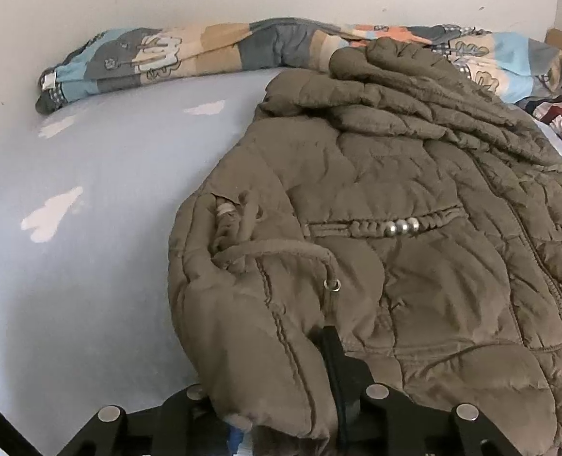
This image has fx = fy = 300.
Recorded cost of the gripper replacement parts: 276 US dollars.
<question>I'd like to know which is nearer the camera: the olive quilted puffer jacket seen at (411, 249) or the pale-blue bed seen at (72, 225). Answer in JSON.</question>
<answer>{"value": "olive quilted puffer jacket"}</answer>
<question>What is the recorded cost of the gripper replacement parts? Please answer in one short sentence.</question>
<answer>The recorded cost of the gripper replacement parts is 276 US dollars.</answer>
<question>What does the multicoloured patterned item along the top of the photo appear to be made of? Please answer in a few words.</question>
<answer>Soft fabric.</answer>
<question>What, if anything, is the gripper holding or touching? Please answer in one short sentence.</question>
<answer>The gripper is touching an olive-brown quilted garment.</answer>
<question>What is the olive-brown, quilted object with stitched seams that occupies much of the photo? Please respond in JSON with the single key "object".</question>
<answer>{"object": "jacket"}</answer>
